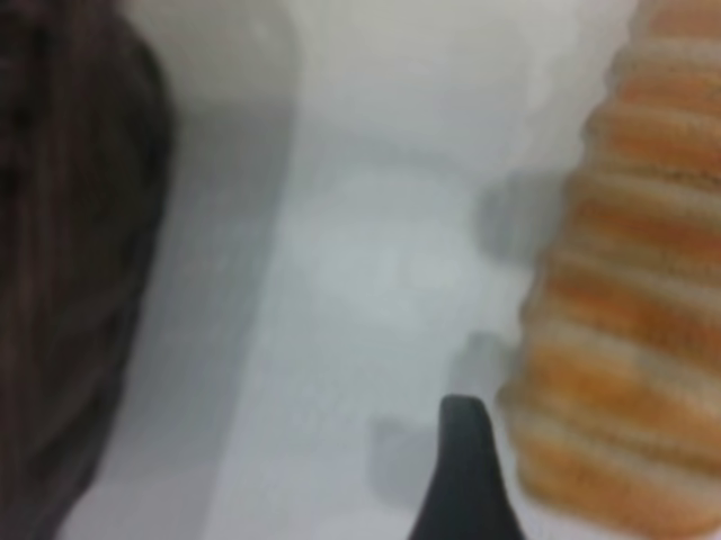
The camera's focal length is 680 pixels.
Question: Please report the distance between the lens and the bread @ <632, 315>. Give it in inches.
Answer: 6.1 in

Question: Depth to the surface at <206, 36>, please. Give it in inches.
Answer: 8.5 in

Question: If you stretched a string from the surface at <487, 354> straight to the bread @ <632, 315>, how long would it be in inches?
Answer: 2.0 in

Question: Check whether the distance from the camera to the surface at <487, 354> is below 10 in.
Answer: yes

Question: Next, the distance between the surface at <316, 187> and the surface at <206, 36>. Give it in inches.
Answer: 2.3 in

